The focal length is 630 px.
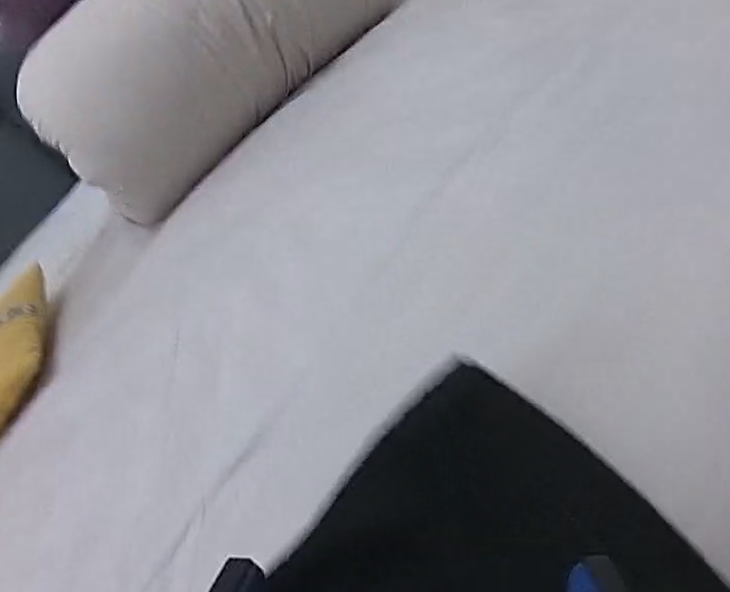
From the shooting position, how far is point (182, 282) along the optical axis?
0.780 m

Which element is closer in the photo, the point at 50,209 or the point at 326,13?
the point at 326,13

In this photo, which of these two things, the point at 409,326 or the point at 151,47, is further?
the point at 151,47

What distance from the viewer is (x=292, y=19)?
3.526 feet

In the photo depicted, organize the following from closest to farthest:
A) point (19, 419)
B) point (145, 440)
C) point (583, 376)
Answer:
point (583, 376) → point (145, 440) → point (19, 419)

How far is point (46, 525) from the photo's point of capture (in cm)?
62.3

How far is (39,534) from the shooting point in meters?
0.623

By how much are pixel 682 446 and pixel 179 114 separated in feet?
3.351

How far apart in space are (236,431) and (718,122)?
0.397m

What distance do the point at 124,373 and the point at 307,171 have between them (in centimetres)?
32.6

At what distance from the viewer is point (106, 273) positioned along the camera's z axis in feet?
3.809

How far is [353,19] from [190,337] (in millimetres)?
763

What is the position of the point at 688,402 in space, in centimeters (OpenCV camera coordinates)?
(13.8, 4.2, 24.0)

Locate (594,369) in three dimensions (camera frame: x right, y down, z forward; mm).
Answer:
(110, 33, 286)

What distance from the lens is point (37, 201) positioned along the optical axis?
2011mm

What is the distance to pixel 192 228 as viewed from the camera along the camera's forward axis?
0.911 meters

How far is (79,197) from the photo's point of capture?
1.873 meters

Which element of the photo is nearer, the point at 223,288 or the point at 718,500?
the point at 718,500

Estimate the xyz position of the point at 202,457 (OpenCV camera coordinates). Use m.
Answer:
(-0.129, 0.123, 0.470)

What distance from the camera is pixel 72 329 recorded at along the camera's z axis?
108.6 centimetres

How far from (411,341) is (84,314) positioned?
0.870m

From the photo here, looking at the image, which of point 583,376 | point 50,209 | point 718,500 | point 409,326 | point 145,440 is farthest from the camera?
point 50,209

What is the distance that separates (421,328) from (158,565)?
262 mm
